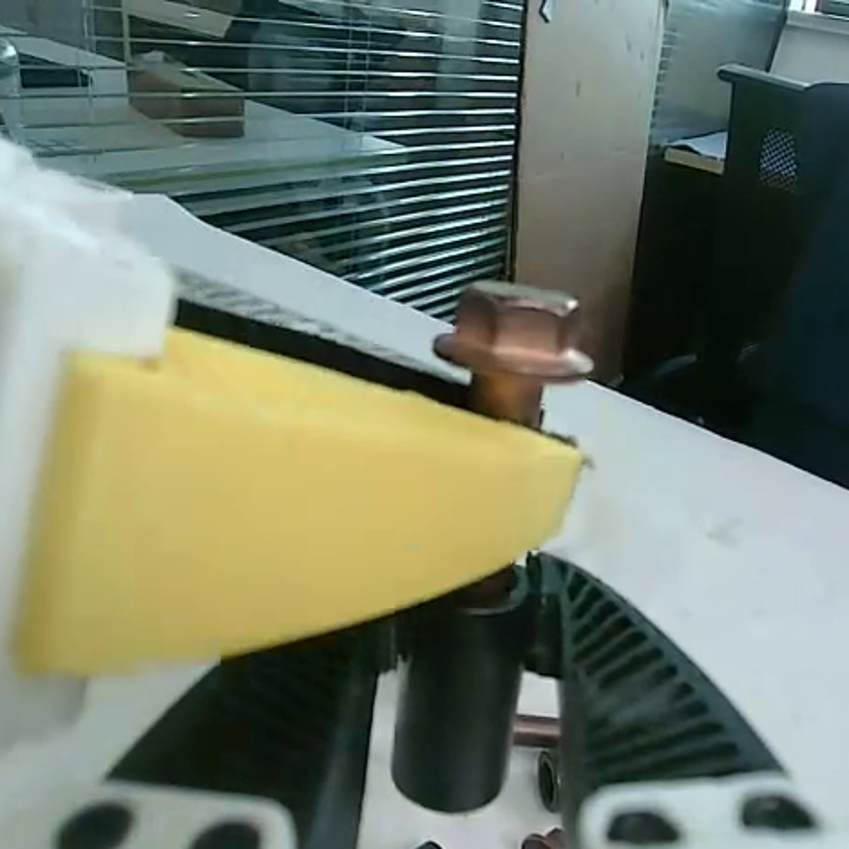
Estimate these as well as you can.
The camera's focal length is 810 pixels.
- Jaw opening for the black sleeve?
- ~17 mm
- What is the depth value of the black sleeve?
- ~117 mm
